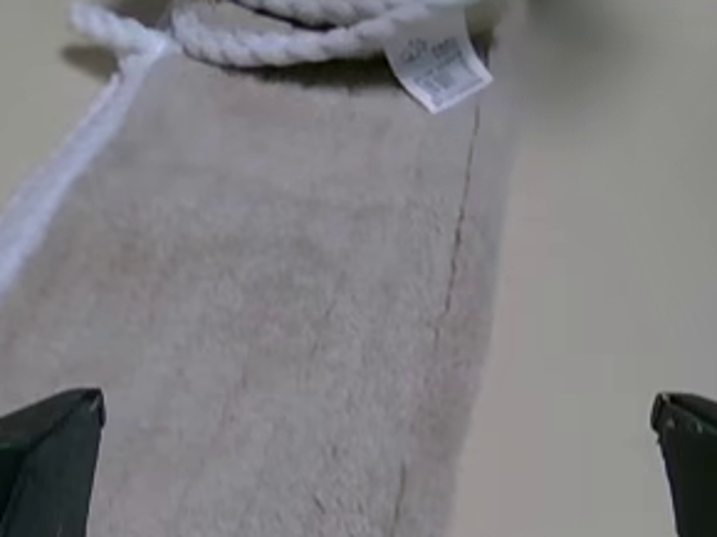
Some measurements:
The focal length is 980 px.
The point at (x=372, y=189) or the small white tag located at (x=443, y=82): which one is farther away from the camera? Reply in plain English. Of the point at (x=372, y=189) and the small white tag located at (x=443, y=82), the one with the larger depth is the small white tag located at (x=443, y=82).
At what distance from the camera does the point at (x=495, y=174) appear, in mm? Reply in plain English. The depth at the point at (x=495, y=174) is 280 millimetres.
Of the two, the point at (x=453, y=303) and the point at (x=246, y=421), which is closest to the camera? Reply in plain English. Comparing the point at (x=453, y=303) and the point at (x=246, y=421), the smaller distance from the camera belongs to the point at (x=246, y=421).
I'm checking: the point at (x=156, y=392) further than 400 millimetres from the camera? No
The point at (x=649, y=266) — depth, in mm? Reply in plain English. From the viewpoint of this photo, the point at (x=649, y=266) is 253 millimetres away.
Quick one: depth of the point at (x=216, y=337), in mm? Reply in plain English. Seen from the camera, the point at (x=216, y=337) lies at a depth of 223 millimetres.
